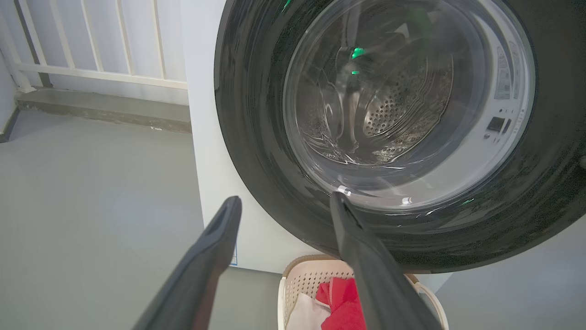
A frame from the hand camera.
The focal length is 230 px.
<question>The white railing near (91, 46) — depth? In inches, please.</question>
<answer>Estimated at 38 in.</answer>
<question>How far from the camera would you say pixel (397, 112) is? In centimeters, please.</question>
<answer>Roughly 35 cm from the viewpoint.</answer>
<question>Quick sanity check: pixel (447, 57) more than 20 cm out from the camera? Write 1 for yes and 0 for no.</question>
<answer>1</answer>
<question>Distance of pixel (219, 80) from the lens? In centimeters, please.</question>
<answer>Estimated at 28 cm.</answer>
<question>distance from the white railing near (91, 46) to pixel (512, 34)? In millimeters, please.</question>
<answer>1416 mm</answer>
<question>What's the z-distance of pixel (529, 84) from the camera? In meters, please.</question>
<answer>The camera is 0.29 m from pixel (529, 84).</answer>
